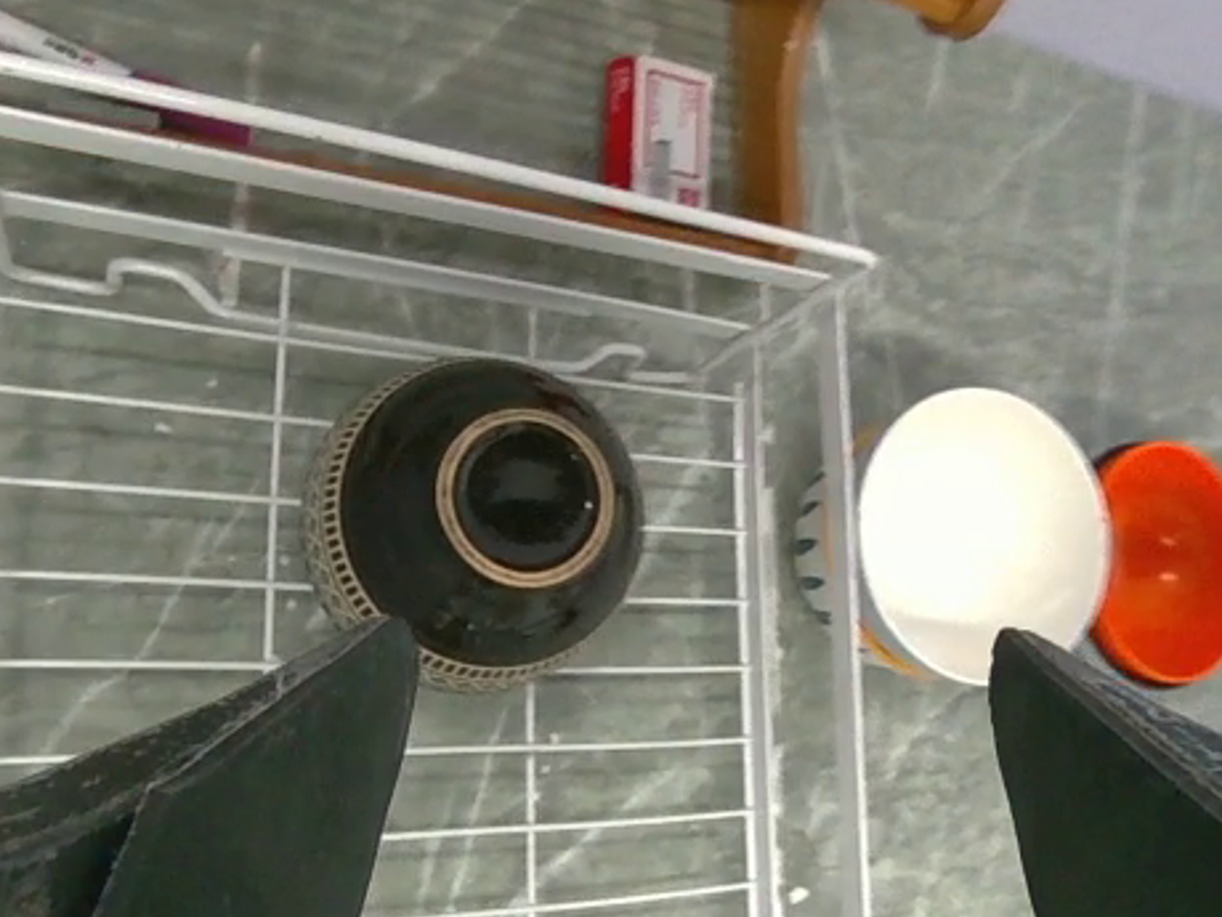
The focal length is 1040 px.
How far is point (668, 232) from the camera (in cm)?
43.0
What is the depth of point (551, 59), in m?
0.448
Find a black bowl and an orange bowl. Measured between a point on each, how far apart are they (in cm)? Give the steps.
Black bowl: at (474, 498), depth ≈ 29.5 cm
Orange bowl: at (1180, 588), depth ≈ 51.7 cm
Gap across the image ≈ 30.5 cm
Depth gap = 51.7 - 29.5 = 22.2 cm
Straight-line distance = sqrt(gap across the image^2 + depth gap^2) = sqrt(30.5^2 + 22.2^2) = 37.7 cm
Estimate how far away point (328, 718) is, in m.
0.115
